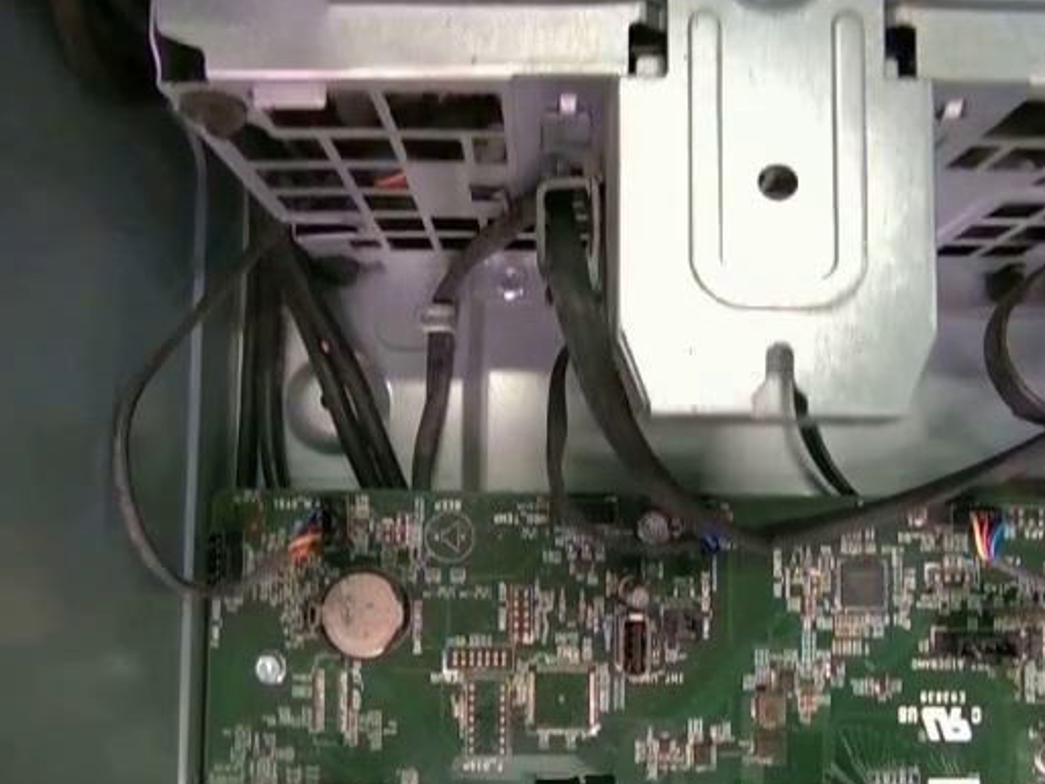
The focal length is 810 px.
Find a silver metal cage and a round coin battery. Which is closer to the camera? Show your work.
Silver metal cage: at (778, 207), depth ≈ 12.2 cm
Round coin battery: at (364, 613), depth ≈ 19.5 cm
Depths: 12.2 < 19.5
Answer: silver metal cage
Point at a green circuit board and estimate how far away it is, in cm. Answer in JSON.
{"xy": [843, 674], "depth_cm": 19.9}
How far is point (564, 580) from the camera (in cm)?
20.1
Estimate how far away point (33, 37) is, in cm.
13.6
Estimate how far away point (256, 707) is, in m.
0.200
